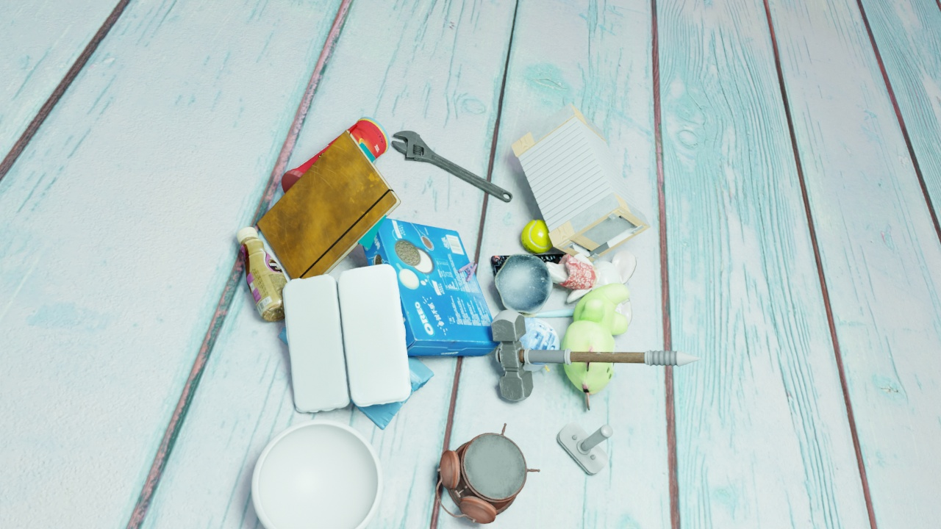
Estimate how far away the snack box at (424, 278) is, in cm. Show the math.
Edges: (397, 219), (457, 356)
True span parallel to the image plane ≈ 25.0 cm
Span in the image = sqrt((457 - 397)^2 + (356 - 219)^2) = 150 px
Focal length ≈ 670 px
Distance from the camera = focal length * true span / span in the image = 670 * 25.0 / 150 = 111.7 cm
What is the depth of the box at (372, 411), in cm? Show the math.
Edges: (283, 327), (389, 422)
True span parallel to the image plane ≈ 22.8 cm
Span in the image = sqrt((389 - 283)^2 + (422 - 327)^2) = 142 px
Distance from the camera = focal length * true span / span in the image = 670 * 22.8 / 142 = 107.6 cm
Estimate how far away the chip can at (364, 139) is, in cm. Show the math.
Edges: (284, 192), (379, 124)
True span parallel to the image plane ≈ 21.7 cm
Span in the image = sqrt((379 - 284)^2 + (192 - 124)^2) = 117 px
Distance from the camera = focal length * true span / span in the image = 670 * 21.7 / 117 = 124.3 cm
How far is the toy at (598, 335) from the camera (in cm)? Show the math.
Edges: (624, 285), (586, 407)
True span parallel to the image plane ≈ 22.3 cm
Span in the image = sqrt((624 - 586)^2 + (407 - 285)^2) = 128 px
Distance from the camera = focal length * true span / span in the image = 670 * 22.3 / 128 = 116.7 cm
